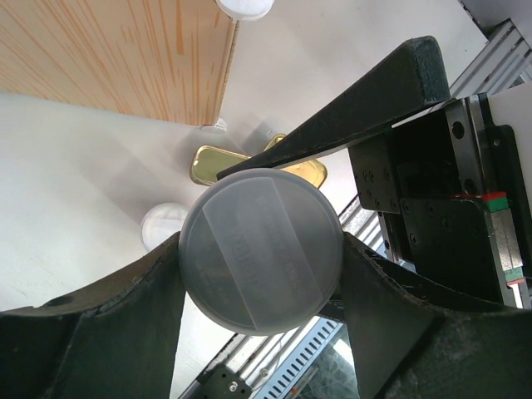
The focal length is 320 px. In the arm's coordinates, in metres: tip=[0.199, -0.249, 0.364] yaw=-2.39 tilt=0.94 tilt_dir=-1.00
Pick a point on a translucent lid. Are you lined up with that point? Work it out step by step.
Translucent lid: pixel (261, 240)
Where the gripper would land if it went straight down: (263, 240)
Offset right in the picture ≈ -0.006 m
Offset up in the picture ≈ 0.001 m
Picture right, in the arm's axes = (cos(yaw), sin(yaw)) = (cos(-2.39), sin(-2.39)) = (-0.731, -0.683)
Picture up, in the arm's axes = (-sin(yaw), cos(yaw)) = (0.683, -0.731)
Move = offset right × picture right + offset up × picture up = -0.006 × (-0.731, -0.683) + 0.001 × (0.683, -0.731) = (0.005, 0.003) m
Goal = tip + move = (0.199, -0.249) + (0.005, 0.003) = (0.204, -0.246) m
Length of the move = √(0.005² + 0.003²) = 0.006 m
Lined up (within 0.02 m)? 0.006 < 0.02, so yes
